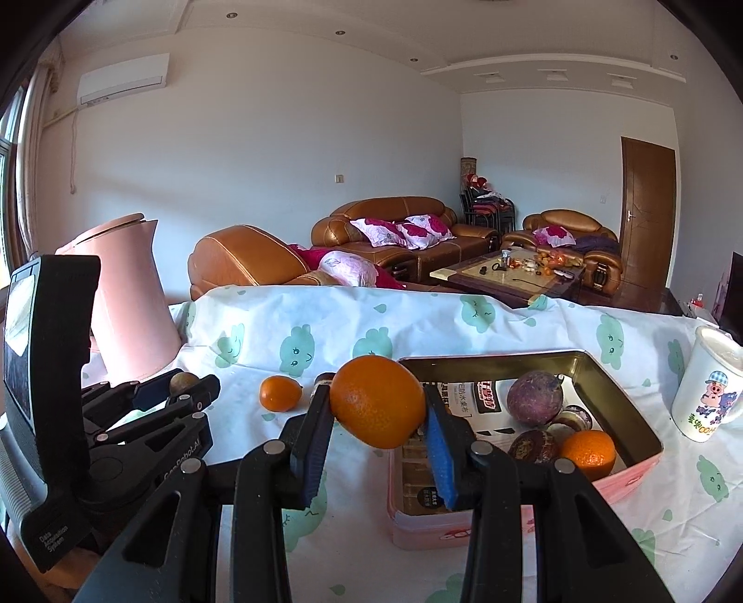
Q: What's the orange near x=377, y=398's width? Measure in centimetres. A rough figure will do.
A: roughly 4 cm
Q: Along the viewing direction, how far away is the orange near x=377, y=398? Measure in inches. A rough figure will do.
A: roughly 4 in
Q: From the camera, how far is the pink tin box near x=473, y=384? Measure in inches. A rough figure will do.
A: roughly 10 in
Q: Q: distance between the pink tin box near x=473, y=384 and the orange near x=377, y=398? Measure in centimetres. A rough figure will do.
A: roughly 18 cm
